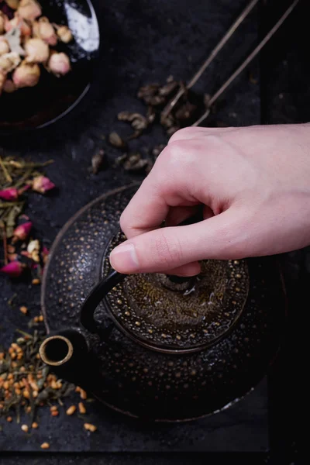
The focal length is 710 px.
how wide would u say the cast iron teapot is
No need to be exact.
about 14 cm
Before I pick it up, is the dried rose bud @ (45, 31) wider than 2.6 cm? Return a boolean.
false
wondering how long the dried rose bud @ (45, 31) is
No need to be exact.
about 2 cm
Give me the range from the camera to the dried rose bud @ (45, 31). No need to be exact.
about 53 cm
Is the teapot spout more than 1 cm in width? Return a boolean.
true
